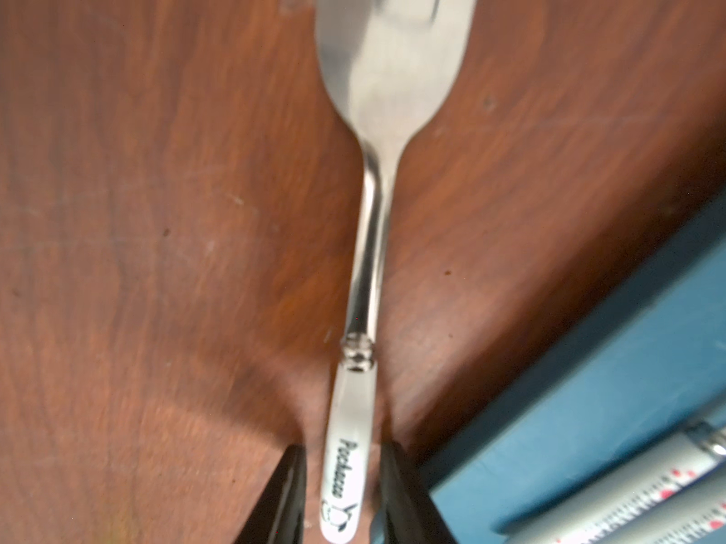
**Question:** Judging from the image, how far is pixel 64,264 from the fork at 369,245? (Unit: millimetres)
**Answer:** 59

**Question:** Can you tell how far the fork at 369,245 is from the camera? (Unit: millimetres)
**Answer:** 59

**Question:** Estimate how far pixel 283,476 lies from pixel 617,473 in the physical scene. (Unit: millimetres)
**Answer:** 107

**Question:** What's the depth to pixel 617,473? (Unit: millimetres)
**Answer:** 102

**Question:** Measure the straight-line distance from pixel 409,259 to pixel 503,51. (Unit: millimetres)
**Answer:** 36

**Question:** I need the depth offset of pixel 283,476 relative to pixel 503,51, please. (Unit: millimetres)
**Answer:** 26

